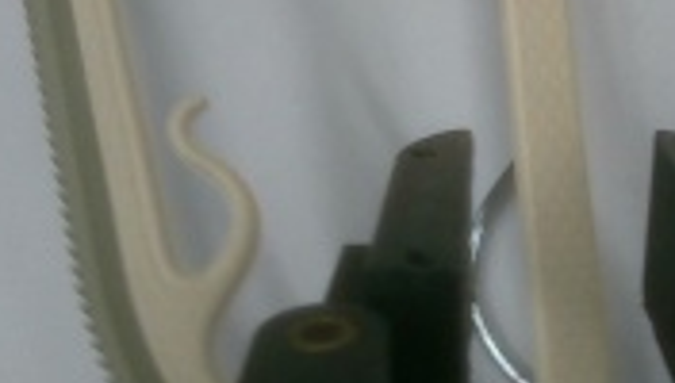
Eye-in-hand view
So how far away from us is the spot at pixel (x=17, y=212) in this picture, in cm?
The camera is 17.5 cm from the spot at pixel (x=17, y=212).
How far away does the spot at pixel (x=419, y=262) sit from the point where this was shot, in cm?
Somewhere near 7.8 cm.
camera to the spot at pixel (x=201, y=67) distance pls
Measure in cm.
I'd say 16.8 cm.
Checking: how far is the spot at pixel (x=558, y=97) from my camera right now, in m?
0.134 m or so.
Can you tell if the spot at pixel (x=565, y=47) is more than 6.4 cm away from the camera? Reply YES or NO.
YES
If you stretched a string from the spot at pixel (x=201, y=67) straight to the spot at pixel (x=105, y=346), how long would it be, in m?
Close to 0.056 m.
